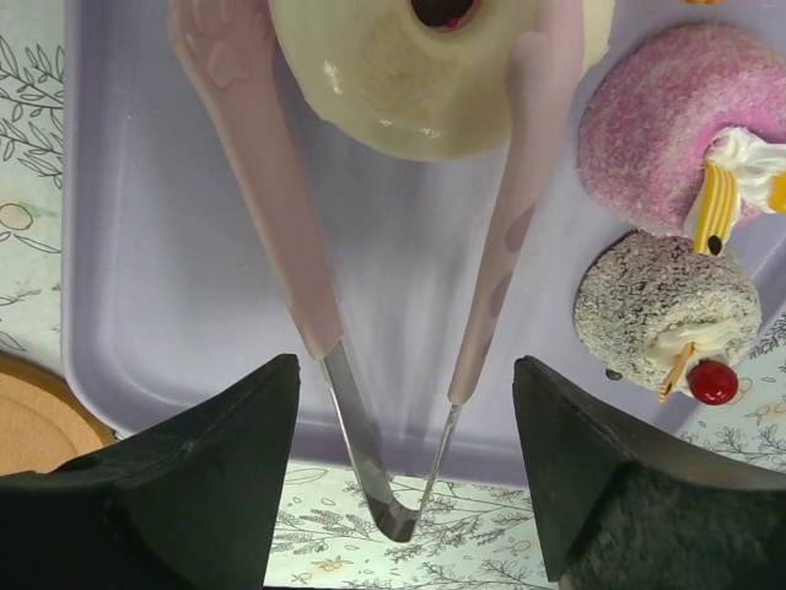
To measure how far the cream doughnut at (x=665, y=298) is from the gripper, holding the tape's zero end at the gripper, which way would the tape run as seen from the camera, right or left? Right.
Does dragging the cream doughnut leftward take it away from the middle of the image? No.
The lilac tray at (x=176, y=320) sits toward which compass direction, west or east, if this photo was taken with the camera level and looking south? East.
